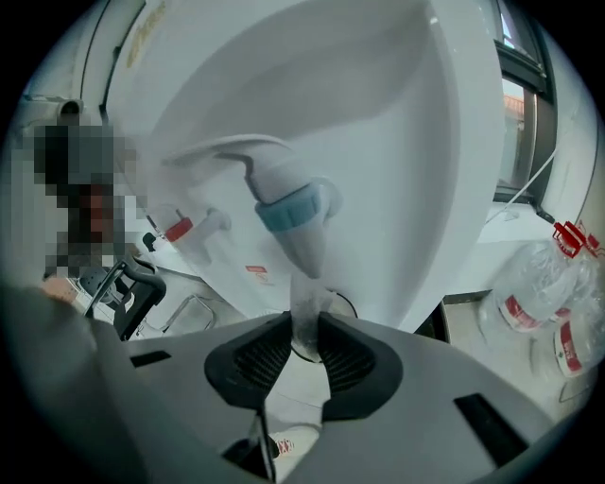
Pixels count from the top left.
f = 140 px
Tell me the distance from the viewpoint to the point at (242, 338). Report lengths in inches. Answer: approx. 2.4 inches
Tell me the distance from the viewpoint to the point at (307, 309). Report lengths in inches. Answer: approx. 4.0 inches
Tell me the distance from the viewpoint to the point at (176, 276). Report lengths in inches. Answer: approx. 44.8 inches
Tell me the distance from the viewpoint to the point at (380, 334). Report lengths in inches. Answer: approx. 2.4 inches
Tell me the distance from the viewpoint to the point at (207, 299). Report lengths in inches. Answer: approx. 34.6 inches
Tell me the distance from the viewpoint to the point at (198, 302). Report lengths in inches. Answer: approx. 34.4 inches
